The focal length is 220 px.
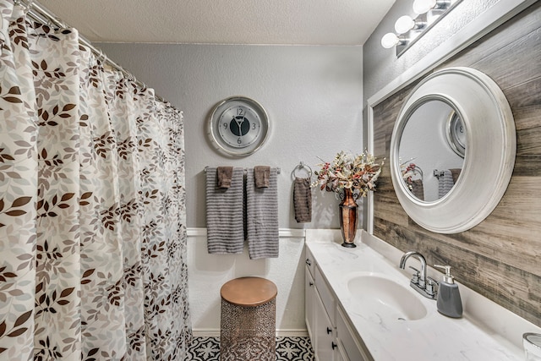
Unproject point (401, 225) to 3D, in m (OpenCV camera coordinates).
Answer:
(0.80, 0.27, 1.31)

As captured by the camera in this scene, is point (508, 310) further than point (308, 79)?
No

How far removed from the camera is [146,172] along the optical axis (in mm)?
1207

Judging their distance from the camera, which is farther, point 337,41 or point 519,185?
point 337,41

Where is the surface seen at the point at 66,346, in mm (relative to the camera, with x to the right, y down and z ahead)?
(-617, 501, 652)

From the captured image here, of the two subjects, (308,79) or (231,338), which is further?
(308,79)

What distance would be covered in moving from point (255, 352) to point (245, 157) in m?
1.43

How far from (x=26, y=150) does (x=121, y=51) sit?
5.71 ft

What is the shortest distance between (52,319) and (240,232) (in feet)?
3.86

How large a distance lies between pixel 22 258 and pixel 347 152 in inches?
73.7

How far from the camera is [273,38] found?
1740 millimetres

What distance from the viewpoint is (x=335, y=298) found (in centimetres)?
104

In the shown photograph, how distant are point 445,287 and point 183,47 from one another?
2329mm

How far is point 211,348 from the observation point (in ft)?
5.63

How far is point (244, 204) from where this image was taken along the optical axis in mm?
1812

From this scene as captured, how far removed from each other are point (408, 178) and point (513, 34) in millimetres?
697

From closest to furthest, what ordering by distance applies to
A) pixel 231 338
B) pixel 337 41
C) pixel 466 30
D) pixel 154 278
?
pixel 466 30 → pixel 154 278 → pixel 231 338 → pixel 337 41

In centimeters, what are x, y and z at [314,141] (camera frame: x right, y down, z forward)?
(37, -33, 184)

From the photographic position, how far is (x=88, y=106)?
0.81 meters

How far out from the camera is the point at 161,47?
1.83 metres

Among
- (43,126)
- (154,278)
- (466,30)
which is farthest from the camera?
(154,278)

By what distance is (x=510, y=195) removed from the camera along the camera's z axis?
0.73m

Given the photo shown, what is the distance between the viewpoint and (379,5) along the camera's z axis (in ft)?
4.63
